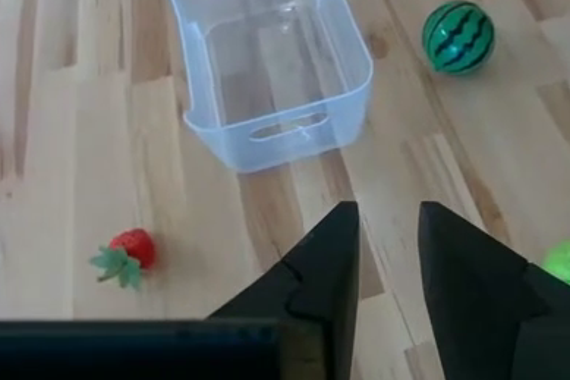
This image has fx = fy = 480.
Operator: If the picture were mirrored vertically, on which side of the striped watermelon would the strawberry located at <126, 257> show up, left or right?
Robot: left
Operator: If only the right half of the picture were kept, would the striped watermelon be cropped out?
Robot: no
